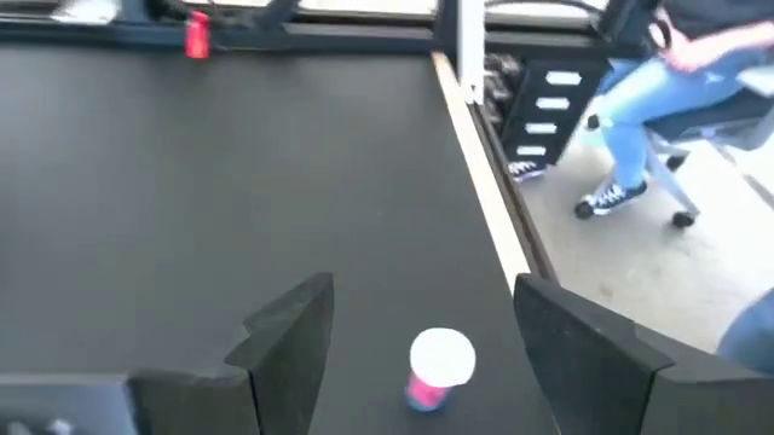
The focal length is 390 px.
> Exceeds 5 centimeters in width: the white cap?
no
